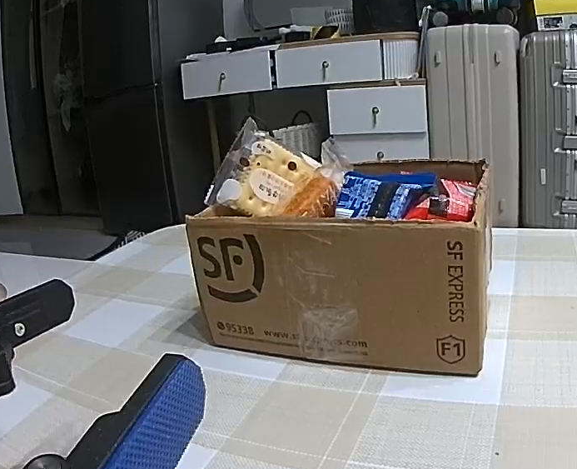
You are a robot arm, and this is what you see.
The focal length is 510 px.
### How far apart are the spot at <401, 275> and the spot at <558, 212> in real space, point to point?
Around 1513mm, point to point.

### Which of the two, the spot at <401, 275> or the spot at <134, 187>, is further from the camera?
The spot at <134, 187> is the more distant one.

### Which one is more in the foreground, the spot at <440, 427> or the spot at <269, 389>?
The closer one is the spot at <440, 427>.

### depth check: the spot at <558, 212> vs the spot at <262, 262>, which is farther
I think the spot at <558, 212>.

